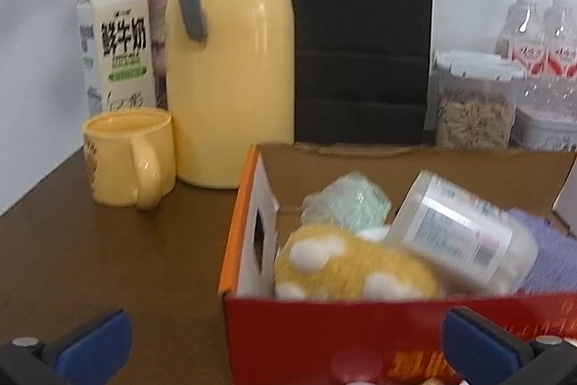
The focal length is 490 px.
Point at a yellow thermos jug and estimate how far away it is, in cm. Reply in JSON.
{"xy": [228, 60], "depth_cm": 46.1}
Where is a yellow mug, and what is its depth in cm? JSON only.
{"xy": [127, 156], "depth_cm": 44.8}
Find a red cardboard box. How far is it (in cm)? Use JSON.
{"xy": [379, 332], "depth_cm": 23.5}
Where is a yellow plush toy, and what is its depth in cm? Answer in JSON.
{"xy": [350, 267], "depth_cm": 27.1}
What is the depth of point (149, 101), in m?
0.592
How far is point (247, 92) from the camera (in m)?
0.479
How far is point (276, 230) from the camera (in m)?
0.428
